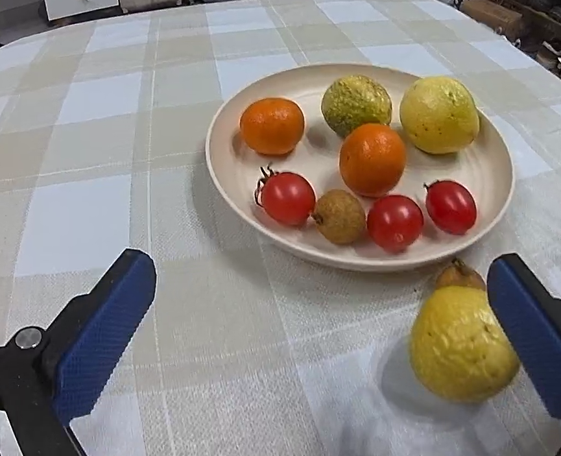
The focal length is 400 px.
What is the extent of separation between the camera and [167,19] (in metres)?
0.535

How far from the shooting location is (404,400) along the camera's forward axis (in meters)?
0.198

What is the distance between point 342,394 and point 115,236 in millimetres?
184

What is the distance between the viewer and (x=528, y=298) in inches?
3.50

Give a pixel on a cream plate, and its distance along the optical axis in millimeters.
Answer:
(234,127), 324 millimeters

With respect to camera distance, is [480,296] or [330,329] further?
[330,329]

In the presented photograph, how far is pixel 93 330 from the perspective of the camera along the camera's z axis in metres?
0.085

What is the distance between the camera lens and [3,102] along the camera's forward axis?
0.388 meters

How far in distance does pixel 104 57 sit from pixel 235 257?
1.199 feet

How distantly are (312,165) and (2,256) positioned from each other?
26.1cm

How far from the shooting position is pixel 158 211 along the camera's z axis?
288 millimetres

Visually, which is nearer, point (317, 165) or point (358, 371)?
point (358, 371)

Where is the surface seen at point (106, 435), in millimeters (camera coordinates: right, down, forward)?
(-95, 118, 182)

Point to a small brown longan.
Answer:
(459, 277)

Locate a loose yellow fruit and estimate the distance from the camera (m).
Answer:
[461, 344], 0.164 m

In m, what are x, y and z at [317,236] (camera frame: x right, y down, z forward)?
(0.024, 0.006, 0.267)

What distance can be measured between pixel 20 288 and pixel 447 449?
28.0 cm

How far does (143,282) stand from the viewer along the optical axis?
0.369 feet

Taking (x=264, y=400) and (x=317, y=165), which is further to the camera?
(x=317, y=165)

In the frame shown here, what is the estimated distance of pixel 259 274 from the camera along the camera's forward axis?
0.838ft
